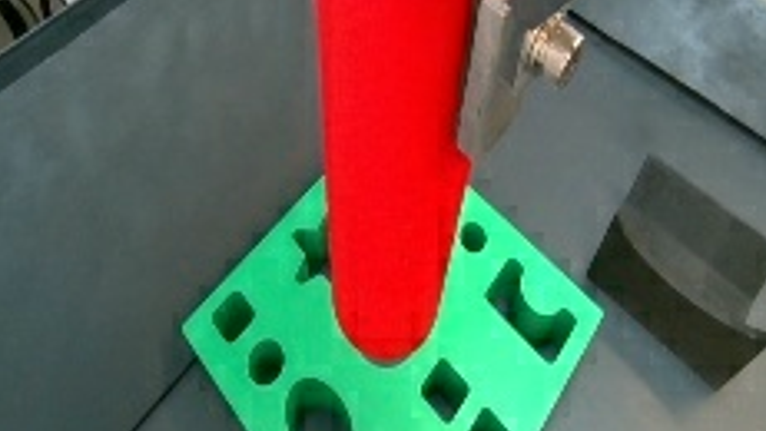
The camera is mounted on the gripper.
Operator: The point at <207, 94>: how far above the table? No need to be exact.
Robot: About 10 cm
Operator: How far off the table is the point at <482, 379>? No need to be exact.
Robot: About 5 cm
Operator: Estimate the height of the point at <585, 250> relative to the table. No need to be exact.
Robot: About 0 cm
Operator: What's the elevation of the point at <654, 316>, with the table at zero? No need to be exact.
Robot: About 2 cm
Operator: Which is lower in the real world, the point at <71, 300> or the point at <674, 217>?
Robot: The point at <674, 217>
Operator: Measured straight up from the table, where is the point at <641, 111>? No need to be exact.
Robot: About 0 cm
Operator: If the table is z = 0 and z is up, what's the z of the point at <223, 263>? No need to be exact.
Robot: About 3 cm
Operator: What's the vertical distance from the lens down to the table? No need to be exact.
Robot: About 41 cm
